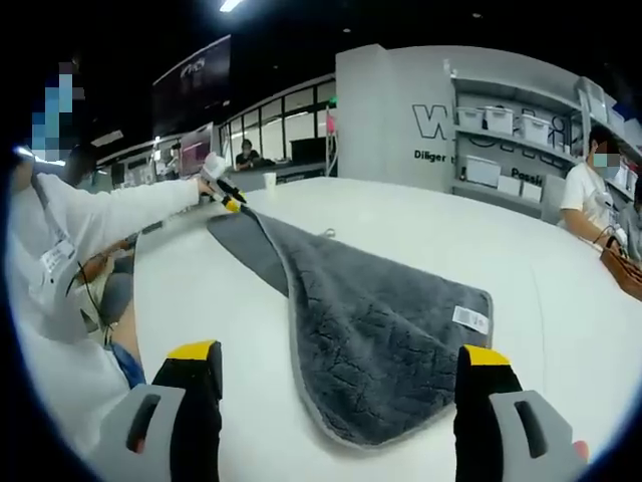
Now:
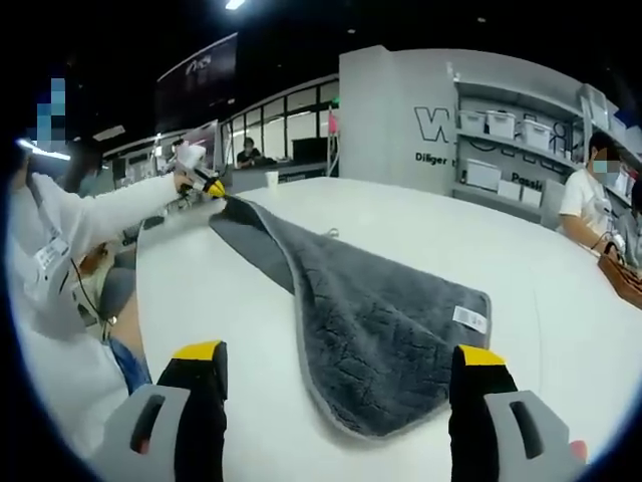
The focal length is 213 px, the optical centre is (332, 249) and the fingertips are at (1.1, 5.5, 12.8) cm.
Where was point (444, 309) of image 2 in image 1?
[444, 309]
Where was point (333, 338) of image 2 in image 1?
[326, 343]
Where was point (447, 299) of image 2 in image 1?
[447, 299]
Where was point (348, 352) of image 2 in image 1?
[341, 358]
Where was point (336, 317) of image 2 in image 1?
[330, 321]
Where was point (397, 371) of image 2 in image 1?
[393, 375]
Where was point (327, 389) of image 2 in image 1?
[319, 394]
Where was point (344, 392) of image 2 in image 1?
[336, 398]
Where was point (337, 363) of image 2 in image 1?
[330, 368]
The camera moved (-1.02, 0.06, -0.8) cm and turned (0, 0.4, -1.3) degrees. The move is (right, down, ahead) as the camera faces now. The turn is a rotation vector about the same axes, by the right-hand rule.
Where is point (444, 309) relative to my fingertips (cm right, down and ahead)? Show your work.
Same point in image 1: (444, 309)
Lens distortion: too large to triangulate
Estimated depth ≈ 24.9 cm
Right of the camera ≈ 15.1 cm
Down from the camera ≈ 8.2 cm
From the fingertips = (right, down, depth) - fingertips = (15.1, 8.2, 24.9) - (1.1, 5.5, 12.8) = (14.0, 2.7, 12.1) cm
Between the fingers? no
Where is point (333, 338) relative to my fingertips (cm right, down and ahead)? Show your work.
Same point in image 1: (326, 343)
Lens distortion: small
Corrected for the turn = (326, 343) rotated by (0, -0.4, 1.3) degrees = (322, 343)
Disparity in x = 322 - 333 = -11 px
Pixels from centre = 322 - 332 = -10 px
Depth = (focal length * move right - pixels from centre * move ahead) / disparity = (213 * (-1.02) - (-10) * (-0.8)) / (-11) = (-217.26 - 8) / (-11) = -225.26 / (-11) = 20.5 cm
Right of the camera ≈ 0.1 cm
Down from the camera ≈ 9.2 cm
From the fingertips = (right, down, depth) - fingertips = (0.1, 9.2, 20.5) - (1.1, 5.5, 12.8) = (-1.0, 3.7, 7.7) cm
Between the fingers? no
